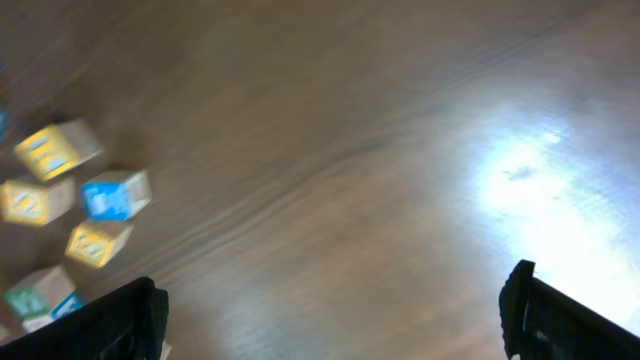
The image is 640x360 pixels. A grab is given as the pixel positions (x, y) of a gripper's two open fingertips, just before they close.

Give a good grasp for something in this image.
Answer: [[70, 110], [73, 178]]

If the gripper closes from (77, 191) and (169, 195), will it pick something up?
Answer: Yes

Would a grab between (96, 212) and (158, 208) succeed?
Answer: No

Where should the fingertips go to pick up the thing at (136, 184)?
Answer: [[80, 192], [165, 191]]

